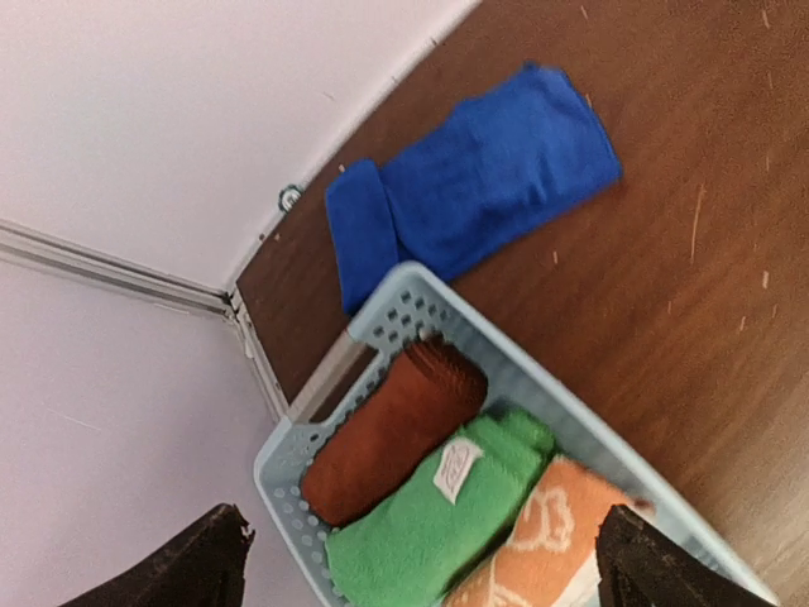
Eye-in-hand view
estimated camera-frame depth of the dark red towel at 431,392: 0.262 metres
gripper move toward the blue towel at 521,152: right by 0.080 metres, up by 0.076 metres, forward by 0.276 metres
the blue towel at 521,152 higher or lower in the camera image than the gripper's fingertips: higher
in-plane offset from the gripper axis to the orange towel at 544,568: right by 0.063 metres, down by 0.102 metres
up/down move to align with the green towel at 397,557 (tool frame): down by 0.144 metres
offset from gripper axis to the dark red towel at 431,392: right by 0.008 metres, down by 0.065 metres
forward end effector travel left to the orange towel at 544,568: 0.050 metres
